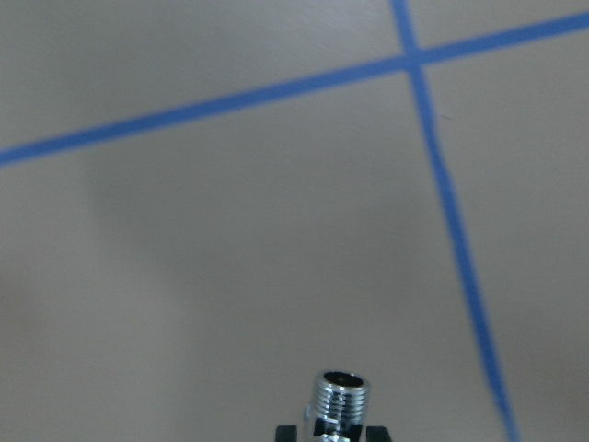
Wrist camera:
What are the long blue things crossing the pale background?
Blue lines, possibly tape
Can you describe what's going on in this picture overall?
The camera looks toward a blurry, dull grey-beige surface crossed by blue lines that meet near the top right. At the bottom edge, a shiny threaded cylindrical piece sits between what look like two dark gripper tips. Nothing else stands out in the scene.
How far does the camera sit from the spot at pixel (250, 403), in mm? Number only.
270
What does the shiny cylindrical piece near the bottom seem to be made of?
It looks like it is made of silvery metal.
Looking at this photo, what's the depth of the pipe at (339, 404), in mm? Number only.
141
